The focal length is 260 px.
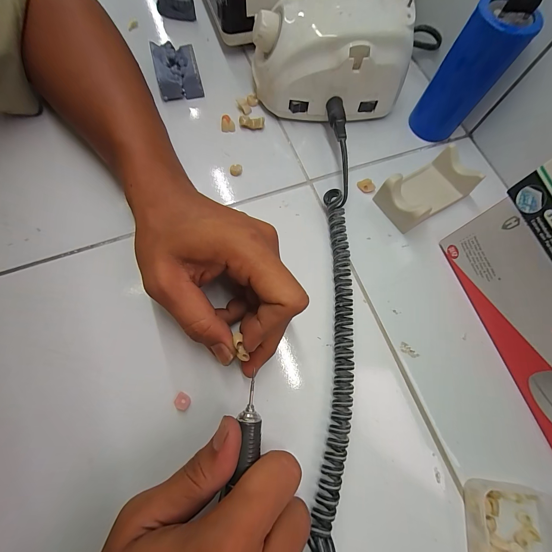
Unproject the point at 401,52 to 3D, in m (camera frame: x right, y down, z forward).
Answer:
(0.109, -0.195, 0.230)

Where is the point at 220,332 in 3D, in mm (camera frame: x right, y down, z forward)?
(-36, 37, 173)

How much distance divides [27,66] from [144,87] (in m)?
0.09

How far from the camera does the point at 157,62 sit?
26.1 centimetres

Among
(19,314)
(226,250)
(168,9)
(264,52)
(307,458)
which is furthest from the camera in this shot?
(168,9)

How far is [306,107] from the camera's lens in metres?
0.27

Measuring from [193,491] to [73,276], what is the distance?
0.620 feet

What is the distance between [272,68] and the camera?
9.65 inches

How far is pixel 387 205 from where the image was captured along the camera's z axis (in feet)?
0.80

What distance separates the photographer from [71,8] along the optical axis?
0.21m

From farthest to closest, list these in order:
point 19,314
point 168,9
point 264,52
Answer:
1. point 168,9
2. point 264,52
3. point 19,314

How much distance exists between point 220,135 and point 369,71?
152 mm

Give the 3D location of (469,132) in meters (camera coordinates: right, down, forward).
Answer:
(0.212, -0.157, 0.290)

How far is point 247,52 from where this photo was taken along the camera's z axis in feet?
1.01

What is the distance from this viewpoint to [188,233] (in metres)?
0.16

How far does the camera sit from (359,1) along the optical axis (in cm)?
22.0

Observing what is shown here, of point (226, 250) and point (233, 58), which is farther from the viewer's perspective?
point (233, 58)

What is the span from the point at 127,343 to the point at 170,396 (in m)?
0.06

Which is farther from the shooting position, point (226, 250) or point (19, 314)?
point (19, 314)

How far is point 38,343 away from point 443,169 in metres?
0.39

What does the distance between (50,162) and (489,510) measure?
18.16 inches

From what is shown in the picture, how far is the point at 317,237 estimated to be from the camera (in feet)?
0.81

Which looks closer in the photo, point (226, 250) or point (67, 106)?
point (226, 250)
